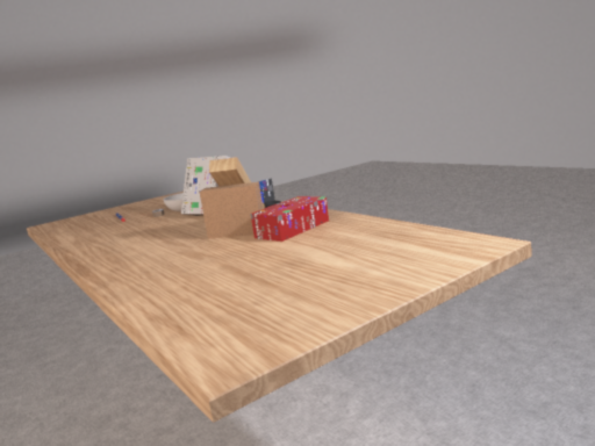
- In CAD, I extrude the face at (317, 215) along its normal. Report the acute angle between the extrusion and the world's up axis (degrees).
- 90°.
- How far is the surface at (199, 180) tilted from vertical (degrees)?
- 24°.
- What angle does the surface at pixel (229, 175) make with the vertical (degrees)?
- 48°.
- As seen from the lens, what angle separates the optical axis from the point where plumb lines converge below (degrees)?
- 76°.
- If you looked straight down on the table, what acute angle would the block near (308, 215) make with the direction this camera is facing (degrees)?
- 44°.
